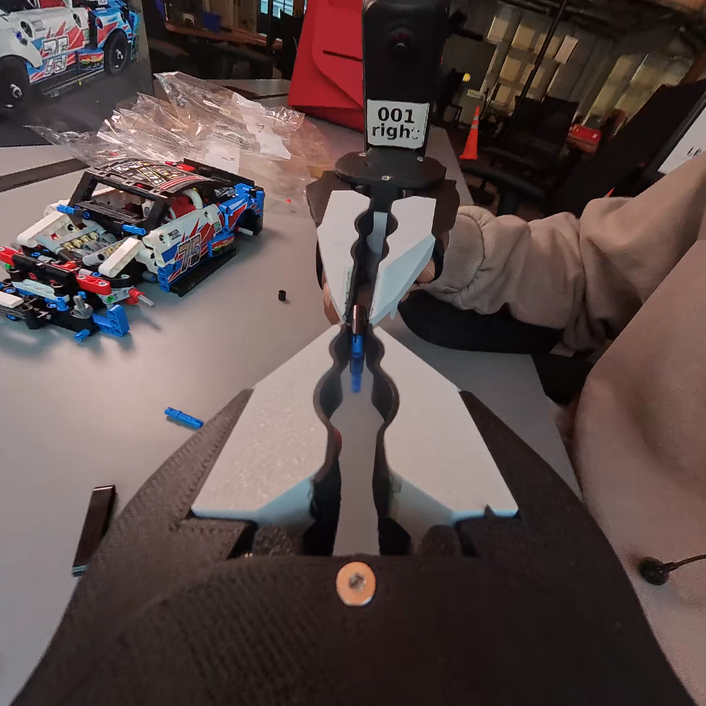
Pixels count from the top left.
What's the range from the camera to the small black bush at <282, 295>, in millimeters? 320 mm
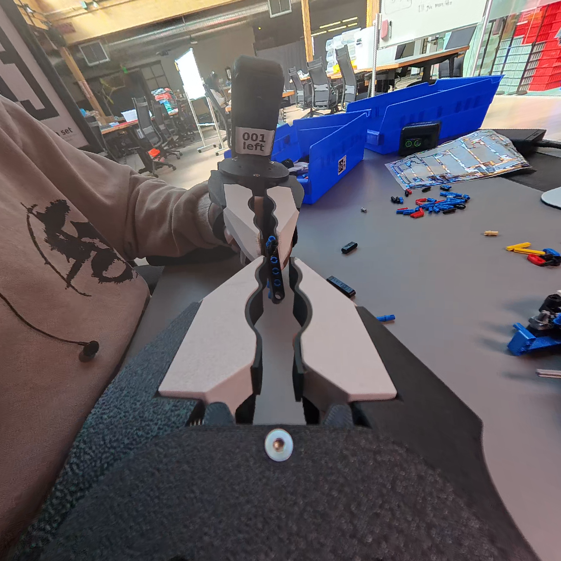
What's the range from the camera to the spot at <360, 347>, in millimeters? 76 mm
